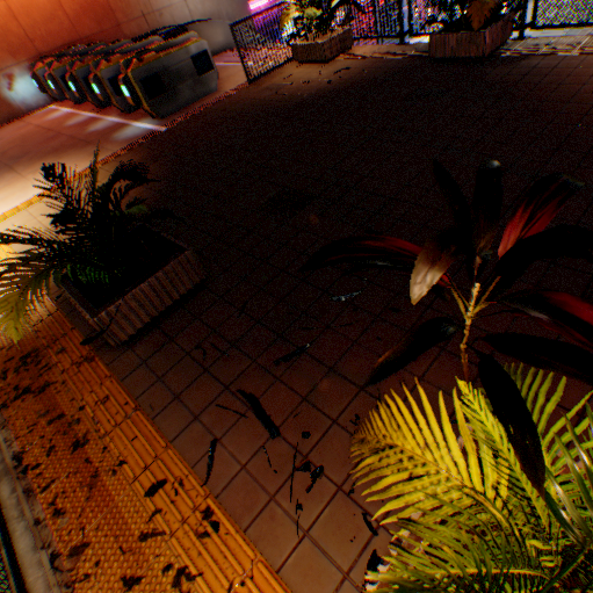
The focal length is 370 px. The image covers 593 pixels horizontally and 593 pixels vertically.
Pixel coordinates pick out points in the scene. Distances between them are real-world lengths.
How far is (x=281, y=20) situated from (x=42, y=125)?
7872mm

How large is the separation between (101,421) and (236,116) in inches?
250

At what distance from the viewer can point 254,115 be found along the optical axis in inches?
283

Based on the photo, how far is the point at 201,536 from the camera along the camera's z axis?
2.22 m

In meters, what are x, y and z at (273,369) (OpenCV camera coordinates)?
(-0.17, 0.56, 2.90)

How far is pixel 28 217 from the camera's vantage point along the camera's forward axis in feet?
21.2

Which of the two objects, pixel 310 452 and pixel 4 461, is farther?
pixel 4 461

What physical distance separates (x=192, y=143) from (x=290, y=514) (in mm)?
6611

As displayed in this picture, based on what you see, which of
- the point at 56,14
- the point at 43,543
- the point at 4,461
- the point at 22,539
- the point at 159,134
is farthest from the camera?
the point at 56,14

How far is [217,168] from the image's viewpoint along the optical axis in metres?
5.86

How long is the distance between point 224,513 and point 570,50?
7.72 meters

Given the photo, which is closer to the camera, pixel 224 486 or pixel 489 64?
pixel 224 486

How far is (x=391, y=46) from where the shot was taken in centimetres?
806

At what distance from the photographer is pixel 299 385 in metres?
2.74

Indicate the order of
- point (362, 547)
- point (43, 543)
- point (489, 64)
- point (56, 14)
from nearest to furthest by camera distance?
point (362, 547), point (43, 543), point (489, 64), point (56, 14)

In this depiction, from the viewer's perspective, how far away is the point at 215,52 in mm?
12107

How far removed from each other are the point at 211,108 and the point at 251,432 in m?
7.75

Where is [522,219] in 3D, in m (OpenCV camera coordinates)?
(0.60, -0.20, 0.94)

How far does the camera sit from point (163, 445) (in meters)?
2.71

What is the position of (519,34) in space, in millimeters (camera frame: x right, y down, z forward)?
(3990, -4692, 6323)

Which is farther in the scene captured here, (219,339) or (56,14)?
(56,14)

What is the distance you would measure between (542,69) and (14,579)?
8.01 metres

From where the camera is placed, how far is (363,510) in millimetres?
2069
